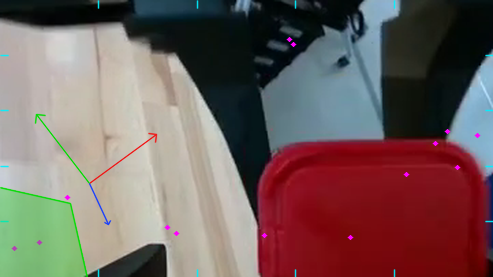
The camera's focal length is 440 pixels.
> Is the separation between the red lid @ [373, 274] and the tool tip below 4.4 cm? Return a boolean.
true
